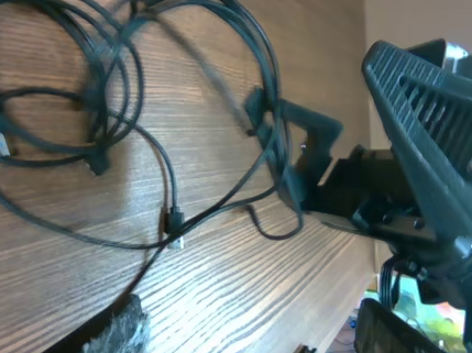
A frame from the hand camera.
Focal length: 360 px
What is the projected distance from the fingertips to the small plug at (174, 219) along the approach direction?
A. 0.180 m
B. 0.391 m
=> A. 0.180 m
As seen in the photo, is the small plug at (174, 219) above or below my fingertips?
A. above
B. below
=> A. above
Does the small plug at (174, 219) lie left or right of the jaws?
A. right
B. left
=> B. left
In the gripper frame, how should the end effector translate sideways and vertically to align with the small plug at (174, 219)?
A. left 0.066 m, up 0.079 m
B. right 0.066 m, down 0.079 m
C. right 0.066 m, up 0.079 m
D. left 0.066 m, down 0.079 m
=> D. left 0.066 m, down 0.079 m
